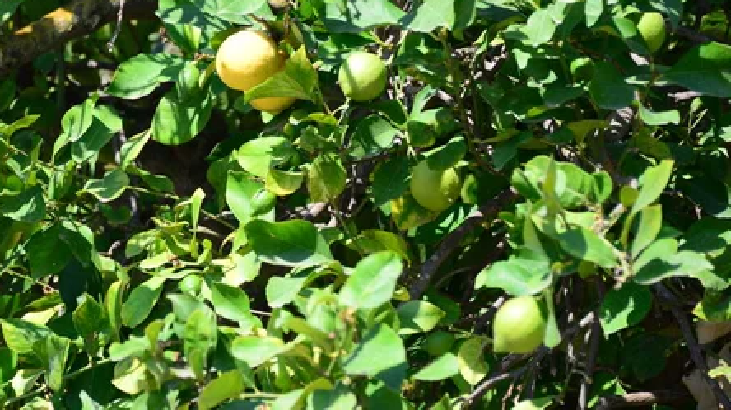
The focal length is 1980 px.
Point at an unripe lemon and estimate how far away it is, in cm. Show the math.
Position in the image: (247, 60)
Opposite edges: (218, 71), (277, 48)
Size in pixels = √((277 - 218)² + (71 - 48)²) = 63 px
Physical size ≈ 6.1 cm
Depth = focal length × physical size / size in pixels = 1980 × 6.1 / 63 = 191.7 cm
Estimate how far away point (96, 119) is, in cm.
203.5
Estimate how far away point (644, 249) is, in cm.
163.9
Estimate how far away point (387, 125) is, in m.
1.887
